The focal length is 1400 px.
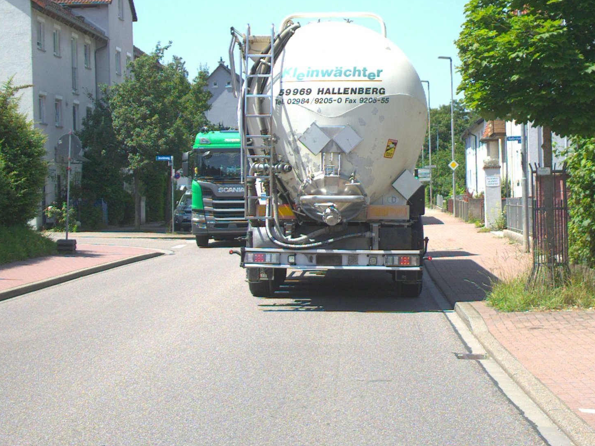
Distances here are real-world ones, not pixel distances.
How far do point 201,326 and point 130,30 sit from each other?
4885cm

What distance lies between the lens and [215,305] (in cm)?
1927

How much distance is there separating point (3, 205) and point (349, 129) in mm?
14701

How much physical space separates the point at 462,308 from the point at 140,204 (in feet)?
140

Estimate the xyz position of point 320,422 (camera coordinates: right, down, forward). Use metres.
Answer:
(0.16, 1.36, 9.62)

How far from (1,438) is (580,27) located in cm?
983

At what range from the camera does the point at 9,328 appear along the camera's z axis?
55.4ft

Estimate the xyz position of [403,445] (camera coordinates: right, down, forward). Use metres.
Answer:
(0.65, 1.36, 8.61)

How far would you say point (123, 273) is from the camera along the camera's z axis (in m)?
27.7

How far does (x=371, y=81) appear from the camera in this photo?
691 inches

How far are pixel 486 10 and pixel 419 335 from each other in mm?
4420

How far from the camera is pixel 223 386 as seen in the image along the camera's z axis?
11.3 meters

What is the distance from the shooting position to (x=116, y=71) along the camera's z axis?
61.6 metres

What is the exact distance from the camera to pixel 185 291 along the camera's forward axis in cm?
2209

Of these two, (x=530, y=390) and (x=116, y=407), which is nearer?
(x=116, y=407)

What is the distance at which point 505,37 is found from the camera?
16.7 m

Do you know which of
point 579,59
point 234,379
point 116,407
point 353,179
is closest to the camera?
point 116,407

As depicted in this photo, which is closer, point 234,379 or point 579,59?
point 234,379

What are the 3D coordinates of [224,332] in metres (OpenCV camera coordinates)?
(-0.80, 1.20, 15.47)

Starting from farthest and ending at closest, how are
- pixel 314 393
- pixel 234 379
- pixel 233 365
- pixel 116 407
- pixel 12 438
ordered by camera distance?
pixel 233 365
pixel 234 379
pixel 314 393
pixel 116 407
pixel 12 438

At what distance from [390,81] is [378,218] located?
180 cm

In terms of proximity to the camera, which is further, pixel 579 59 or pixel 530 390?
pixel 579 59

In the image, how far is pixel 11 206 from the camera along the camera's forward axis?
31317 mm
